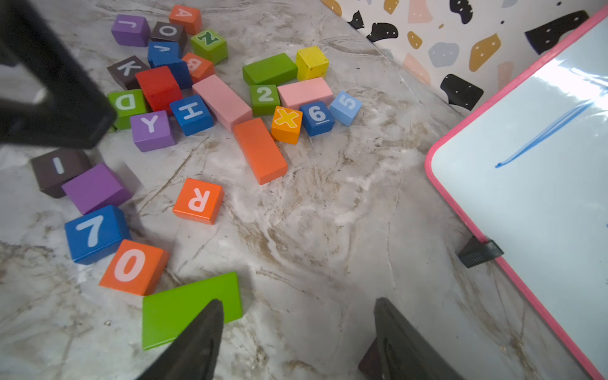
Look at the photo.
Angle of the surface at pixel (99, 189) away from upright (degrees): 88
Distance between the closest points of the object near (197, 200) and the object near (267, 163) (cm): 3
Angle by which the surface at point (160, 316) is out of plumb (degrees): 87
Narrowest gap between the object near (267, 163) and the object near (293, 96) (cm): 3
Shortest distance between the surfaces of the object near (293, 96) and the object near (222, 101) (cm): 4
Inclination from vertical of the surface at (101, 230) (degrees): 89
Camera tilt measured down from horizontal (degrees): 62
